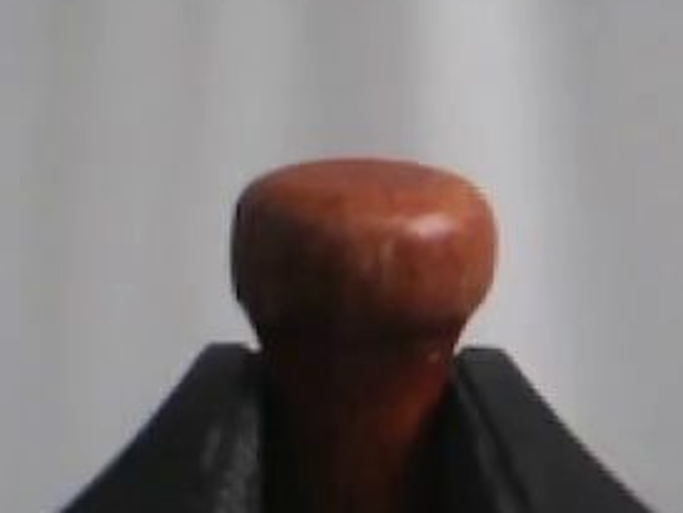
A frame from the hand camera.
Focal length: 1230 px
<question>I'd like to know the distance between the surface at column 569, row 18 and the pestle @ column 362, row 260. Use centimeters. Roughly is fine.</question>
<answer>My estimate is 47 cm.</answer>
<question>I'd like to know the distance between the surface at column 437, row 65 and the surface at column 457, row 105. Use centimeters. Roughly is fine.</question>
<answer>My estimate is 2 cm.</answer>
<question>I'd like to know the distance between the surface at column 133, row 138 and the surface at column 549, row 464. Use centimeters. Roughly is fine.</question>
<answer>My estimate is 63 cm.</answer>
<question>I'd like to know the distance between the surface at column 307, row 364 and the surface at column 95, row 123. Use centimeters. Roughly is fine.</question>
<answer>My estimate is 63 cm.</answer>
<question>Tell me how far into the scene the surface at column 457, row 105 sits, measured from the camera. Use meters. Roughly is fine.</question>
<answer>Close to 0.58 m.</answer>
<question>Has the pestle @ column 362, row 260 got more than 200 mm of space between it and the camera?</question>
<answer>no</answer>
